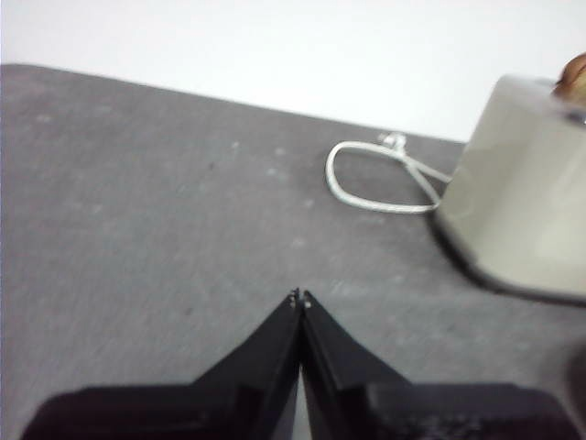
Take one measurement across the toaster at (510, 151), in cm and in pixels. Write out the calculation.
True span ~ 21.0 cm
Edges: (510, 75), (510, 292)
Span in the image = 292 - 75 = 217 px
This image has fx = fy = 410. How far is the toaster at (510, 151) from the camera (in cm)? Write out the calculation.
Distance = focal length * true span / span in the image = 410 * 21.0 / 217 = 39.7 cm
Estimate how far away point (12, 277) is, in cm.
29.8
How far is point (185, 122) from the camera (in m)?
0.615
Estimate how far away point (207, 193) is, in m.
0.458
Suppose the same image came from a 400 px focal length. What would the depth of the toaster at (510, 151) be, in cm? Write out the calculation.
Distance = focal length * true span / span in the image = 400 * 21.0 / 217 = 38.7 cm
